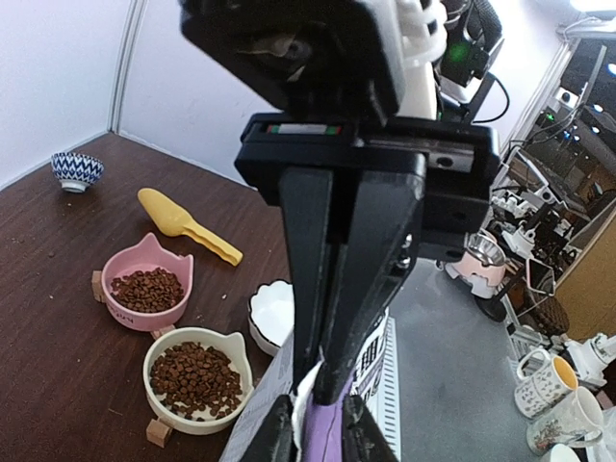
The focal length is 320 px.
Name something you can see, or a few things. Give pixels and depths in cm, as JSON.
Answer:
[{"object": "cream cat-ear bowl", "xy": [233, 347], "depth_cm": 37.5}, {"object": "blue patterned bowl", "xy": [78, 172], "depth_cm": 47.3}, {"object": "pet food", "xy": [197, 378], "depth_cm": 33.1}, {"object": "pink bowl", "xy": [171, 263], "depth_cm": 44.6}]

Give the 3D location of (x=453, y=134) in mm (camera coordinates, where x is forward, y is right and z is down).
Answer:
(107, 50, -39)

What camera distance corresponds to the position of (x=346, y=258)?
10.1 centimetres

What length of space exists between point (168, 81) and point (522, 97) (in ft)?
2.945

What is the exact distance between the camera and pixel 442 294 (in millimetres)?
753

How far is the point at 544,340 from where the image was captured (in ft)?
2.438

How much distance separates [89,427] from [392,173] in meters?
0.391

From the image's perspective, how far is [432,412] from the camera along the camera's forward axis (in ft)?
1.504

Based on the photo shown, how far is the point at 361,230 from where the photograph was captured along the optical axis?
3.94 inches

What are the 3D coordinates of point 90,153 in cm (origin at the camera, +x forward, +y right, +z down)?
(63.6, -54.7, -21.3)

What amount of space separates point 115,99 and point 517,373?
4.045ft

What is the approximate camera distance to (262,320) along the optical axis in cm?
44.8

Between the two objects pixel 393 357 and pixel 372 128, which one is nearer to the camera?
pixel 372 128

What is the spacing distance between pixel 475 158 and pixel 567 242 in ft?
13.617

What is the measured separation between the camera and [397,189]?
0.099m

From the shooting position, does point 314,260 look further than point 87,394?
No

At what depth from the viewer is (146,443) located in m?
0.277

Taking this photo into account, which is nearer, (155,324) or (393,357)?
(155,324)
